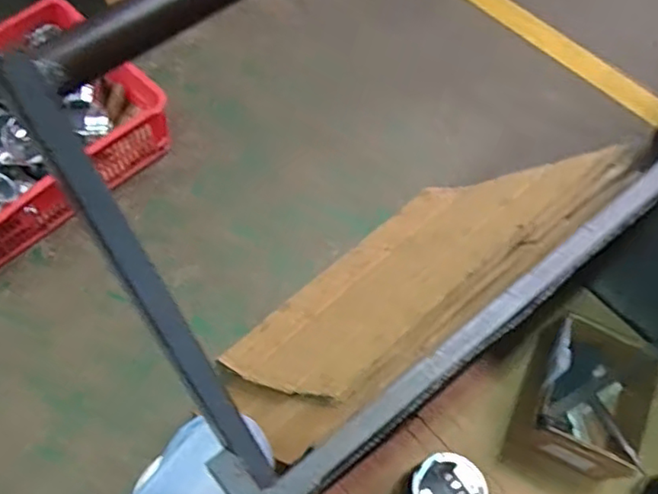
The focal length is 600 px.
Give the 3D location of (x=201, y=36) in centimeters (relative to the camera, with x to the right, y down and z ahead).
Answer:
(-34.1, -54.4, 161.4)

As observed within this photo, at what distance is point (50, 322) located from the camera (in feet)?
3.828

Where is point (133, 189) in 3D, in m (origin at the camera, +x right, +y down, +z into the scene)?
(-0.451, -0.131, 1.357)

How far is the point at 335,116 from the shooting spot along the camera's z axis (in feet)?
4.914

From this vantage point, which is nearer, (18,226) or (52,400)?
(52,400)

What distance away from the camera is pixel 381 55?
153.7 cm

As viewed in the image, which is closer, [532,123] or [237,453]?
[237,453]

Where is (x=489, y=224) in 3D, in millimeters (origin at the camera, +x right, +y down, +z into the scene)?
(254, -31, 1031)

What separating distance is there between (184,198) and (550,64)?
3.054ft

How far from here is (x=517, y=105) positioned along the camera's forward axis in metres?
1.569

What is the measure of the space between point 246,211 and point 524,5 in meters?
0.852

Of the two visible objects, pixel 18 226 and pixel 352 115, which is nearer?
pixel 18 226

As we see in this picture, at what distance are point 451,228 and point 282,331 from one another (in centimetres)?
35.8

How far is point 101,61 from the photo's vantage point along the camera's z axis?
350mm

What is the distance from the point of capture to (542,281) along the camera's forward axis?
548 millimetres

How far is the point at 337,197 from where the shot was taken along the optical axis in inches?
56.49

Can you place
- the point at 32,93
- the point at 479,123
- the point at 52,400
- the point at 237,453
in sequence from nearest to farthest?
the point at 32,93
the point at 237,453
the point at 52,400
the point at 479,123

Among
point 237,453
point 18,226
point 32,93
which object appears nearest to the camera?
point 32,93

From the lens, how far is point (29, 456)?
103.7 cm

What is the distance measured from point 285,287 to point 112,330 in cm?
38.0

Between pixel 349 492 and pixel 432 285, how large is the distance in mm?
325

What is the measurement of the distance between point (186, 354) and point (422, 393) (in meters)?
0.195

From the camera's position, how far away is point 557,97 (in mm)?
1565
